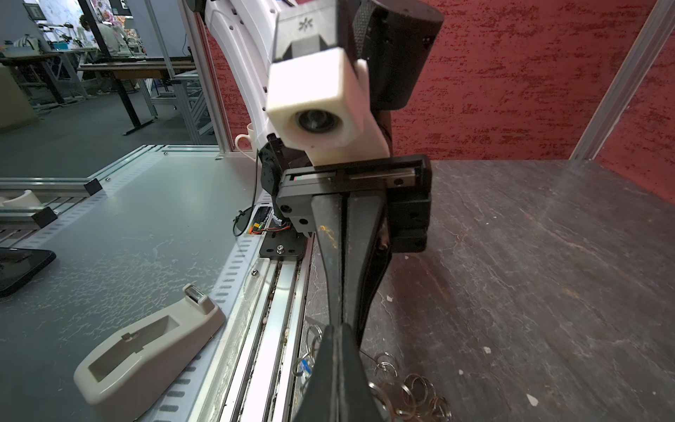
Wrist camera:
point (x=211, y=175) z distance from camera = 0.59 m
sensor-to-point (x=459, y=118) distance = 0.65 m
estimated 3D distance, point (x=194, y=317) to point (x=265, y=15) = 0.33 m
